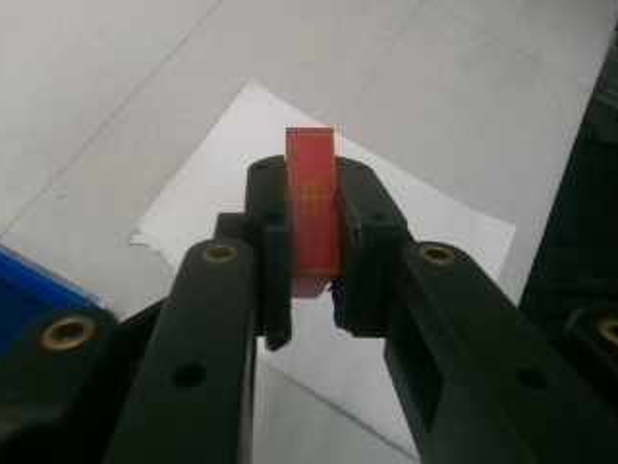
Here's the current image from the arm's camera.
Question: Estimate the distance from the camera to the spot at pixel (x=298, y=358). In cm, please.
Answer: 16.4 cm or so.

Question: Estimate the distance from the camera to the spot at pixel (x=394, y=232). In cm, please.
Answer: 8.6 cm or so.

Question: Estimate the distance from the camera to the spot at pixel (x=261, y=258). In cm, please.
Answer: 8.7 cm or so.

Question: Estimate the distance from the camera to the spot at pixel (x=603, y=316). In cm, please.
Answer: 7.1 cm or so.

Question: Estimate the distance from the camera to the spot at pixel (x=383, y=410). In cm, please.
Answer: 16.3 cm or so.

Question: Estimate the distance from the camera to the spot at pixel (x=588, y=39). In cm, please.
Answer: 26.3 cm or so.

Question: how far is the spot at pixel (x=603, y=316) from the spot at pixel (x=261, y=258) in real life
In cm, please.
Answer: Around 6.0 cm, point to point.

